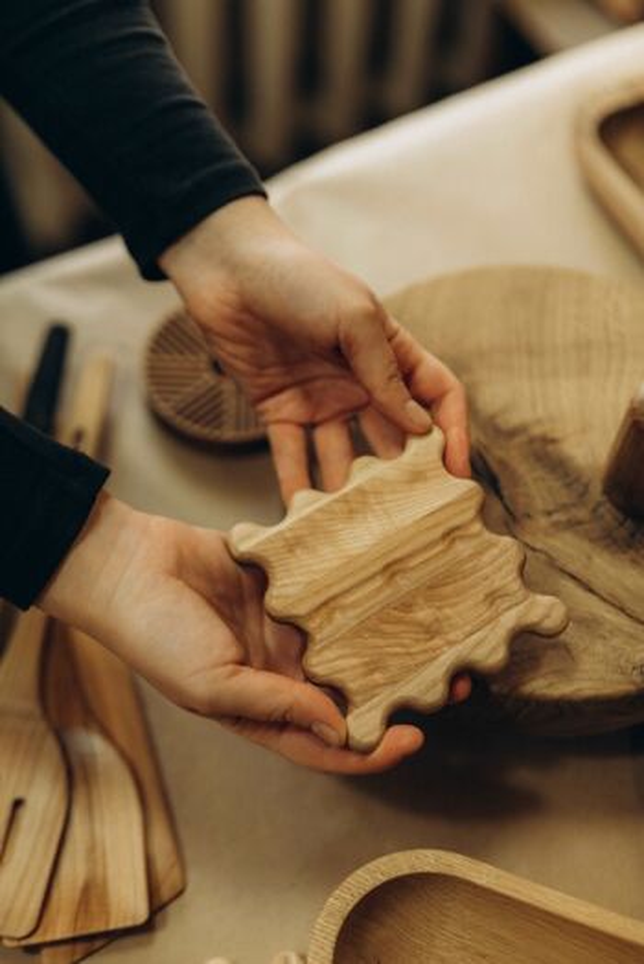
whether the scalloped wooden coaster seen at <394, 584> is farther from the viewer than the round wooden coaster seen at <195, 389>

No.

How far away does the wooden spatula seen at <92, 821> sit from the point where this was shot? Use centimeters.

58.9 centimeters.

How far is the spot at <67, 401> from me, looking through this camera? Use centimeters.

74.4 centimeters.

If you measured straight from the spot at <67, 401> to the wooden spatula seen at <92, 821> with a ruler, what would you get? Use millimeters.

248 millimeters.

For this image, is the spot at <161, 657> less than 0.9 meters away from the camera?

Yes.

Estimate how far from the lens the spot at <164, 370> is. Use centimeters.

71.8 centimeters.

